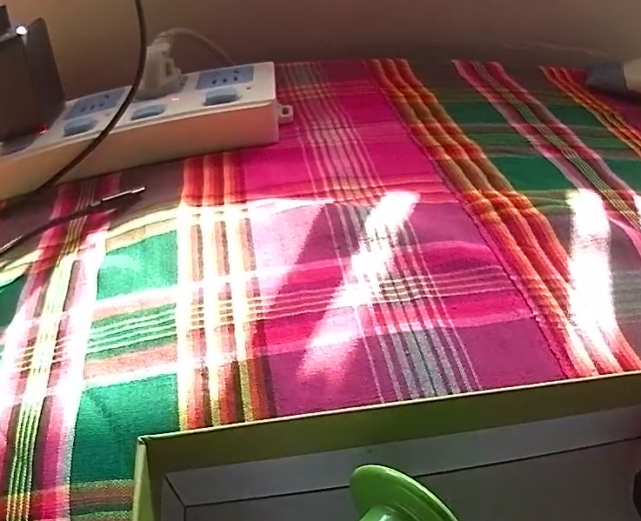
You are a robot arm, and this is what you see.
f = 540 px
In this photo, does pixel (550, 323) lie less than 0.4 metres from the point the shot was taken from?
Yes

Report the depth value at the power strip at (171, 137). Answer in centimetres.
27.7 centimetres

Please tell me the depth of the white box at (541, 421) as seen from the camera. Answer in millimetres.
123 millimetres

